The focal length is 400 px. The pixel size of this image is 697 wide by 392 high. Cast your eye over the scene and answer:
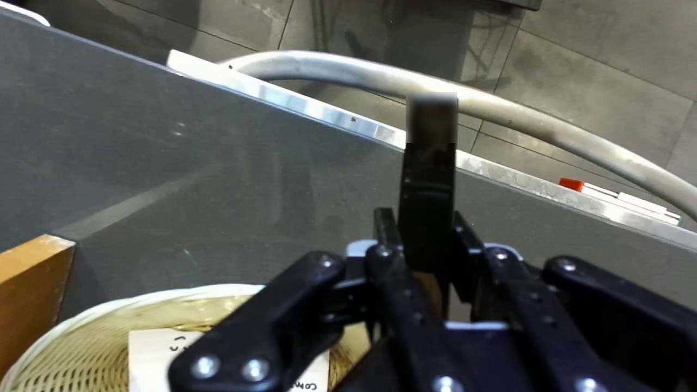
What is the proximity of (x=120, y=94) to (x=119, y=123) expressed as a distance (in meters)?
0.018

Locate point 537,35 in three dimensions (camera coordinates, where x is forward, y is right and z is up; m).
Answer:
(1.170, 0.551, 0.470)

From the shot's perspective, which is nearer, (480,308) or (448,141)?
(480,308)

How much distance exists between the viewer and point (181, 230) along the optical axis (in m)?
0.257

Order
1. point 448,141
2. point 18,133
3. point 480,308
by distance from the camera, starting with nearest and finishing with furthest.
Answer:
1. point 480,308
2. point 448,141
3. point 18,133

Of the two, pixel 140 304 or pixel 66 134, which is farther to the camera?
pixel 66 134

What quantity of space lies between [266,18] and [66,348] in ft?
3.389

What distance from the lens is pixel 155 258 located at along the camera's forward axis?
25.8 centimetres

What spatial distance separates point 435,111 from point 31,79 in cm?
23.5

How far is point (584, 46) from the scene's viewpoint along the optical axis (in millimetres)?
1192

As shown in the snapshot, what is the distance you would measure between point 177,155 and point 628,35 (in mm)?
1418

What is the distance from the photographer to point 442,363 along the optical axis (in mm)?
74

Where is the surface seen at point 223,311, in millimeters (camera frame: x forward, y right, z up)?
(235, -74, -68)

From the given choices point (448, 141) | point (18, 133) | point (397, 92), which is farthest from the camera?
point (397, 92)

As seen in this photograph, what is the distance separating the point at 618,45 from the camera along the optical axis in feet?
3.945

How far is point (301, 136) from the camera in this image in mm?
255

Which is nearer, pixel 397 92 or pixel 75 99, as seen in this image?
pixel 75 99

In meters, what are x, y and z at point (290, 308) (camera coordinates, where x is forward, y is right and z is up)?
(0.100, -0.015, -0.028)

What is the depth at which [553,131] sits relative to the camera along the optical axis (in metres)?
0.362

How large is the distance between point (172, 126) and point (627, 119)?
139.8 cm

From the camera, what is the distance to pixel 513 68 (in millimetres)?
1176

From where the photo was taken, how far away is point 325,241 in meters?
0.269

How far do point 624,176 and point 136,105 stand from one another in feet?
1.393
